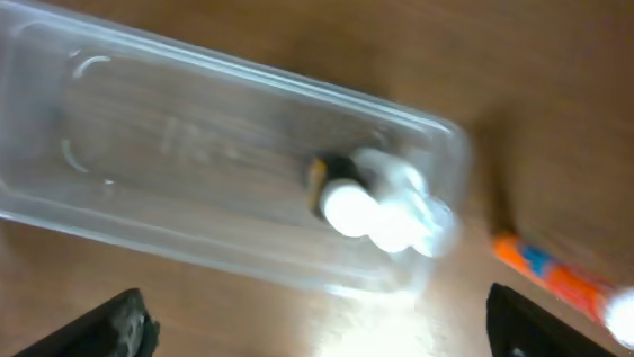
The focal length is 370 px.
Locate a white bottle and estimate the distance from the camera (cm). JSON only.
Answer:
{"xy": [403, 217], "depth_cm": 22.7}

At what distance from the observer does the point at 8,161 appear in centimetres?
30.3

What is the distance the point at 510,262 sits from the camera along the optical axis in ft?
1.161

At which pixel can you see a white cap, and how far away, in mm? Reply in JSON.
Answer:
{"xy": [339, 194], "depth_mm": 220}

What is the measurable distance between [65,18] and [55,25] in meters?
0.018

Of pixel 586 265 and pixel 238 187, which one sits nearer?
pixel 238 187

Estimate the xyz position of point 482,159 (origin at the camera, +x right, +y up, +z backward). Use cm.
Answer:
(15.8, 1.8, -35.5)

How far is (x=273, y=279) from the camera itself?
0.351 meters

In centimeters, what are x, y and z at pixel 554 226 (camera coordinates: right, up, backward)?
(24.0, -4.9, -37.6)

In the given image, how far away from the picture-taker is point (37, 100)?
0.978 feet

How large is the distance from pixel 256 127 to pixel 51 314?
0.858 ft

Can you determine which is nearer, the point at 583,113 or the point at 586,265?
the point at 583,113

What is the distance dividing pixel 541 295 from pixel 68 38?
0.509m

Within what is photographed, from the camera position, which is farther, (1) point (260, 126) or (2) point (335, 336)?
(2) point (335, 336)

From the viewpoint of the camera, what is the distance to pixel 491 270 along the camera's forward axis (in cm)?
37.6

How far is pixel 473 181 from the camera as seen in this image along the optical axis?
35.7cm

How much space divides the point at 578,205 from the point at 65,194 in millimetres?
490

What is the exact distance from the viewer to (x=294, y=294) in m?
0.356

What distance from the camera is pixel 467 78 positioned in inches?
13.38
